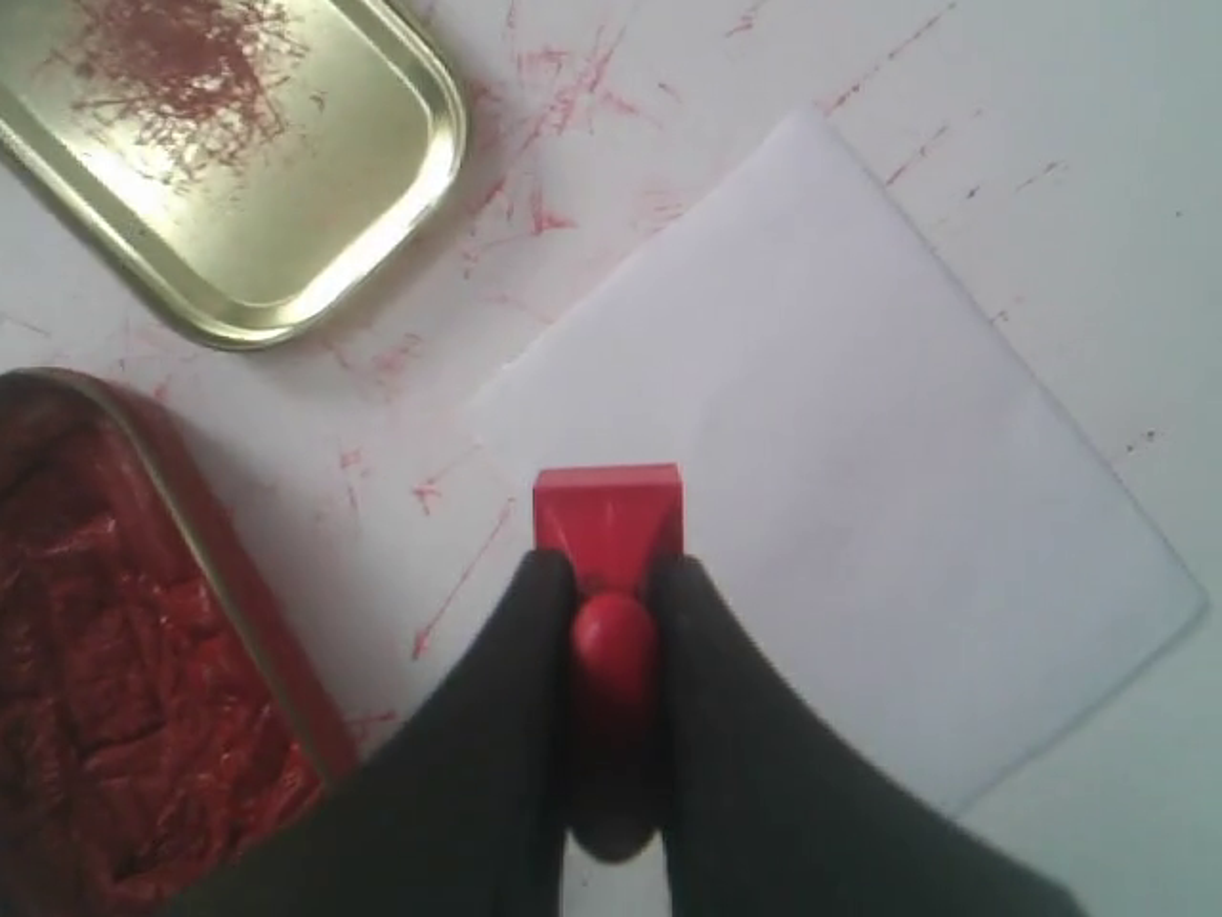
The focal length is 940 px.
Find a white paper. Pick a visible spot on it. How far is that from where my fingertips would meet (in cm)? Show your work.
Where the fingertips would meet: at (604, 666), depth ≈ 12.0 cm
White paper: at (860, 518), depth ≈ 22.1 cm
Forward = object depth - fingertip depth = 22.1 - 12.0 = 10.1 cm
Right of the fingertips ≈ 5.9 cm
Down from the fingertips ≈ -0.8 cm
Total distance = √(forward² + right² + down²) = √(10.1² + 5.9² + (-0.8)²) = 11.7 cm
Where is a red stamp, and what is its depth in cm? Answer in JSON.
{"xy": [608, 522], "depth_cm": 11.7}
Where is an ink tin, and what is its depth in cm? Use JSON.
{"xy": [134, 709], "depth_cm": 21.5}
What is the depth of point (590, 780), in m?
0.106
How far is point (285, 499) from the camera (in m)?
0.219
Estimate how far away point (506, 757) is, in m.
0.083
